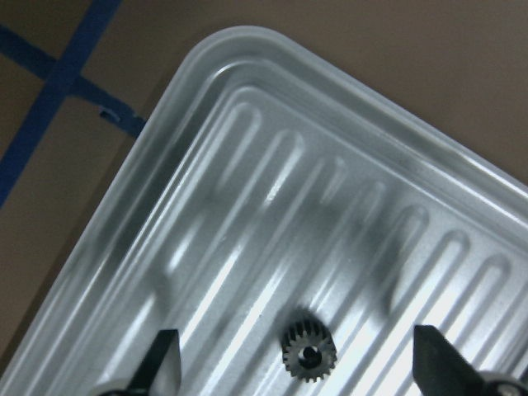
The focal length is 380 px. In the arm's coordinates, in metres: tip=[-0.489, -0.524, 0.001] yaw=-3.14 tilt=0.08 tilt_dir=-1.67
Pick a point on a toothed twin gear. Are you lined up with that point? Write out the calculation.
Toothed twin gear: pixel (308, 348)
Where the gripper would land: (294, 338)
Error right in the picture ≈ 0.005 m
Error up in the picture ≈ -0.002 m
Picture right, in the arm's axes = (cos(yaw), sin(yaw)) = (cos(-3.14), sin(-3.14)) = (-1.000, -0.002)
Picture up, in the arm's axes = (-sin(yaw), cos(yaw)) = (0.002, -1.000)
Move = error right · picture right + error up · picture up = 0.005 · (-1.000, -0.002) + (-0.002) · (0.002, -1.000) = (-0.005, 0.002) m
Target = tip + move = (-0.489, -0.524) + (-0.005, 0.002) = (-0.494, -0.522) m
Length of the move = √((-0.005)² + 0.002²) = 0.005 m
Lined up (within 0.02 m)? 0.005 < 0.02, so yes
